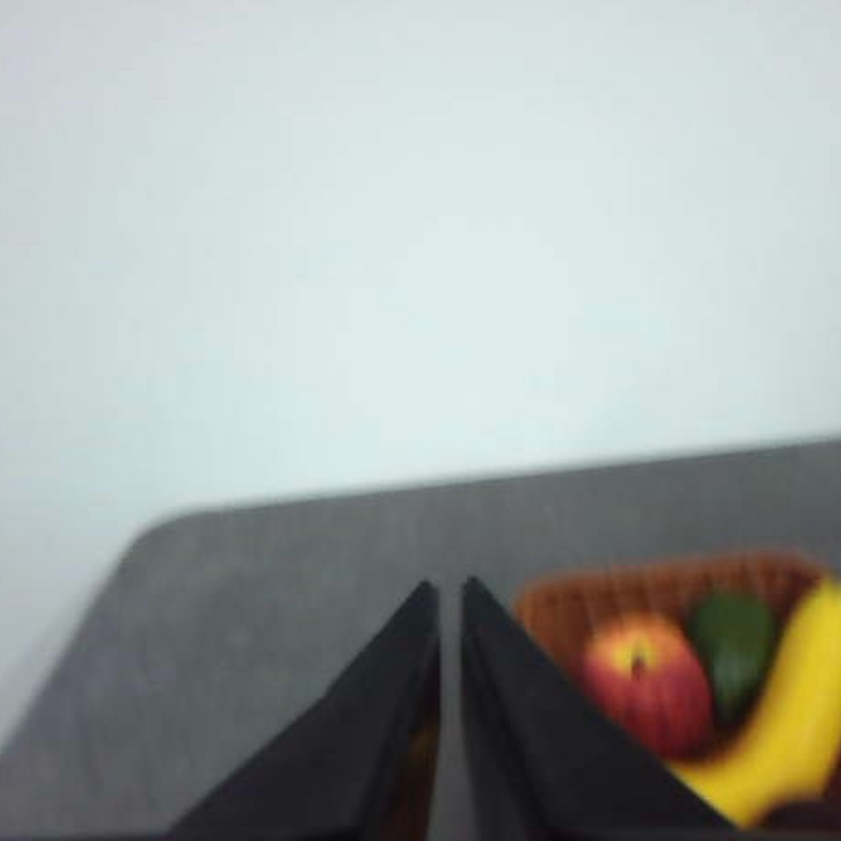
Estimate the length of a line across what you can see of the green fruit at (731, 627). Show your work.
Actual size ≈ 6.1 cm
Endpoints: (718, 591), (755, 693)
Size in the image = √((755 − 718)² + (693 − 591)²) = 109 px
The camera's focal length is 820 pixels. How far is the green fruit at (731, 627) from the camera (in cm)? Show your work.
Depth = focal length × actual size ÷ size in the image = 820 × 6.1 ÷ 109 = 45.9 cm
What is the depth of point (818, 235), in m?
0.723
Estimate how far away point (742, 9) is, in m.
0.653
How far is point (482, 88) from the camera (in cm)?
65.9
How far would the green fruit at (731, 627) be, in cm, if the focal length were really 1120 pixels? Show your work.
Depth = focal length × actual size ÷ size in the image = 1120 × 6.1 ÷ 109 = 62.7 cm
